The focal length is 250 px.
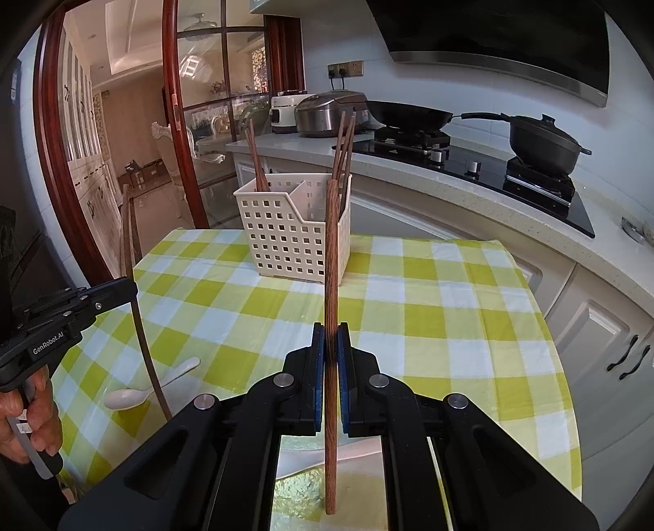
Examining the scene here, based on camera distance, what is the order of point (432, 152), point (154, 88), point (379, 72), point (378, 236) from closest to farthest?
point (378, 236)
point (432, 152)
point (379, 72)
point (154, 88)

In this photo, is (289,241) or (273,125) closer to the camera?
(289,241)

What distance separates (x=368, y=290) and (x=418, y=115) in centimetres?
59.1

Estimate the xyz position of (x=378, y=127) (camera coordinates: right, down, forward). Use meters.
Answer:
(0.245, -0.705, 1.087)

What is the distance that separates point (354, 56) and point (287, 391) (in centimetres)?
148.3

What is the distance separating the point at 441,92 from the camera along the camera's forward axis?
80.2cm

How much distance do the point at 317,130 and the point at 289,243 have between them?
83.3 cm

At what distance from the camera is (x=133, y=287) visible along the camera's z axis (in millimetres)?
156

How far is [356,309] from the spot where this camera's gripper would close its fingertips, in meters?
0.212

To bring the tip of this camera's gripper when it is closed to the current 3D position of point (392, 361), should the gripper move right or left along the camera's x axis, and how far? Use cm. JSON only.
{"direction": "right", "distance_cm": 7.2}

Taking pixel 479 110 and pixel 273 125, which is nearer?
pixel 479 110

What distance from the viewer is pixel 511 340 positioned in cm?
26.8

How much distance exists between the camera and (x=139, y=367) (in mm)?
258

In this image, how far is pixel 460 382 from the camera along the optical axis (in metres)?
0.236

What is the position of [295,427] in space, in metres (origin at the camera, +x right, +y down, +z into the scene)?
(-0.010, 0.047, 0.064)

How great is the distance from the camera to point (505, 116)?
495 millimetres

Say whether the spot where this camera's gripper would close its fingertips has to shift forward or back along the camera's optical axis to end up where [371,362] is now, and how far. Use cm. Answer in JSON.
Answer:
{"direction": "back", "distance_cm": 3.5}

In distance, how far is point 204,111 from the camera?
1.112m

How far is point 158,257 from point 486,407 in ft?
2.126

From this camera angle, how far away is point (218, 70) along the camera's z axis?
1024mm

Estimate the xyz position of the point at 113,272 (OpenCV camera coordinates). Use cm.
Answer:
(-162.4, 2.0, 138.3)

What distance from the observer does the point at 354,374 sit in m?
0.085

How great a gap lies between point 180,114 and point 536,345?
1625mm

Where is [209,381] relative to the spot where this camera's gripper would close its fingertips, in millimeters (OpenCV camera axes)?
(-142, 95, 125)

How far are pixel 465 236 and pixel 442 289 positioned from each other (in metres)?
0.243

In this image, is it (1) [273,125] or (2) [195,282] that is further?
(1) [273,125]

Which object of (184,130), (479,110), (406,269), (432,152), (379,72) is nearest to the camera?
(406,269)
